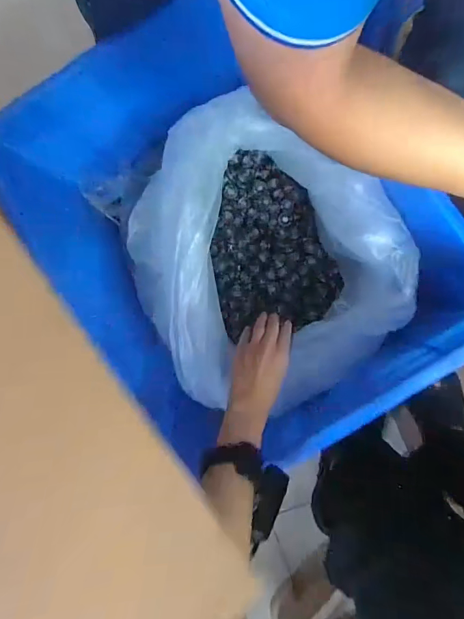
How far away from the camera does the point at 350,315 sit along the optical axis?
25.09 inches

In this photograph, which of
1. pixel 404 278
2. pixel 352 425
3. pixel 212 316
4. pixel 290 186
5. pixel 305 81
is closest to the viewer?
pixel 305 81

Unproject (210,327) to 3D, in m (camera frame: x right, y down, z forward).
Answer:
(-0.030, 0.023, 0.583)

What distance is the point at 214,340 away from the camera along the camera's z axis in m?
0.589

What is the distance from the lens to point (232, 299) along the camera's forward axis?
2.579ft

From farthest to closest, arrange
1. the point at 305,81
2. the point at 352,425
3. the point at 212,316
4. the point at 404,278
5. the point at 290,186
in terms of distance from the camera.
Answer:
the point at 290,186 > the point at 212,316 > the point at 404,278 > the point at 352,425 > the point at 305,81

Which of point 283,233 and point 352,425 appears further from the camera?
point 283,233

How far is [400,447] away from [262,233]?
0.486 m

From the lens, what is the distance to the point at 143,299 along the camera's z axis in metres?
0.715

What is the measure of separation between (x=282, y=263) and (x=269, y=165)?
0.186m

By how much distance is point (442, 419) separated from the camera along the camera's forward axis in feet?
2.436

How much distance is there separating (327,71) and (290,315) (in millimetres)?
535

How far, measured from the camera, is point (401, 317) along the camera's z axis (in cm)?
55.8

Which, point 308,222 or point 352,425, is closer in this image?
point 352,425

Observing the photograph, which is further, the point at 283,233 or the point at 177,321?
the point at 283,233

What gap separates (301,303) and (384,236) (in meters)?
0.259

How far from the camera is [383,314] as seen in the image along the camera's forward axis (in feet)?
1.899

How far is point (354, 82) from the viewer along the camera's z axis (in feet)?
0.872

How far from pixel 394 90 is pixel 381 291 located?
337 millimetres

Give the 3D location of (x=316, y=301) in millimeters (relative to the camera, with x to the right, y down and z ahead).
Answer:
(158, -15, 748)

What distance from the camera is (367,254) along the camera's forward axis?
22.16 inches

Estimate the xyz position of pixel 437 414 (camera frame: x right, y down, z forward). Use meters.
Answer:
(0.383, 0.195, 0.748)

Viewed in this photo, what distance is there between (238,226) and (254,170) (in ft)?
0.355
